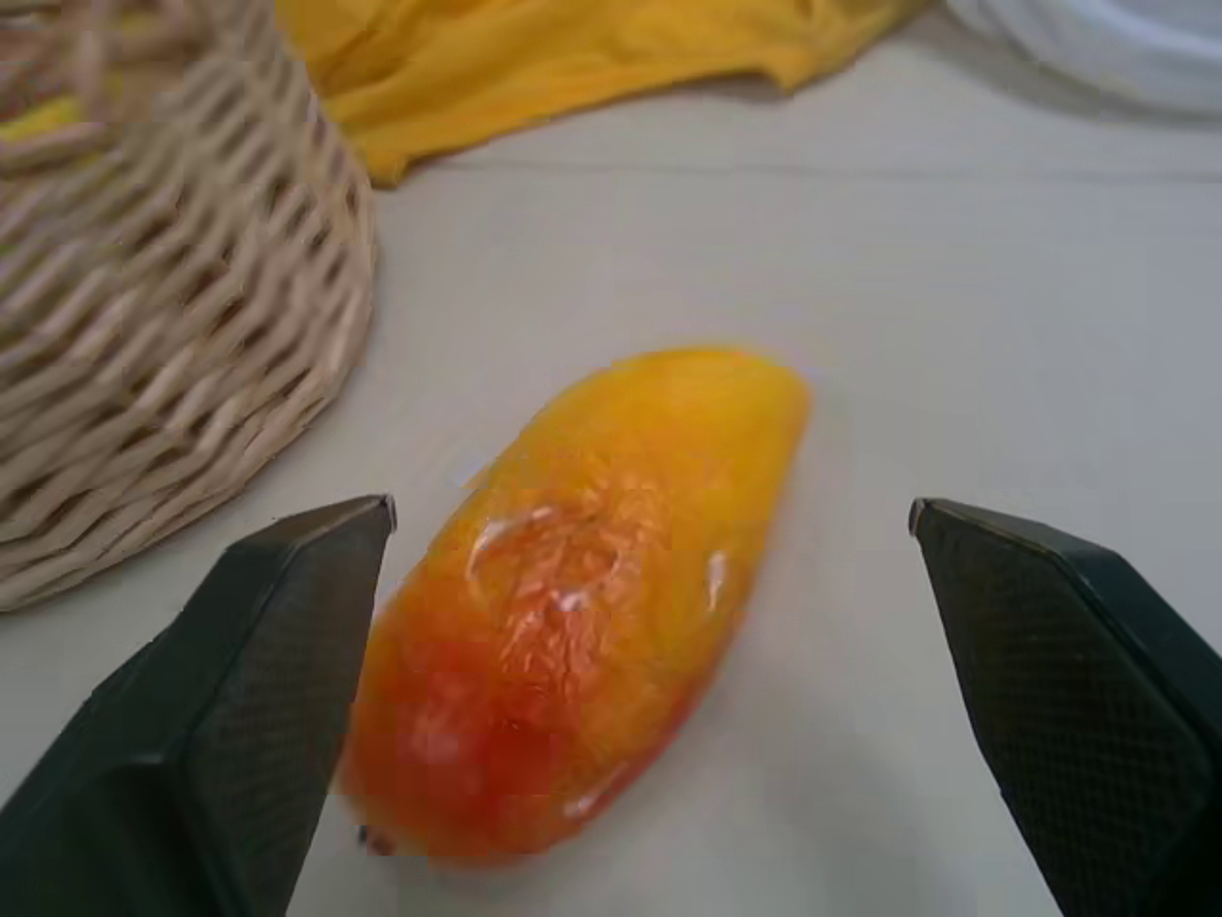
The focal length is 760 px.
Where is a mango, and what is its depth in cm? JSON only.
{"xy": [566, 619], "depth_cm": 11.5}
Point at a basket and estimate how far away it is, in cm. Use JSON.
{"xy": [188, 218], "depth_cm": 15.2}
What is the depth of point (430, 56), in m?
0.264
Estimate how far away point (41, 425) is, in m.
0.152
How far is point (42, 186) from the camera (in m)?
0.129
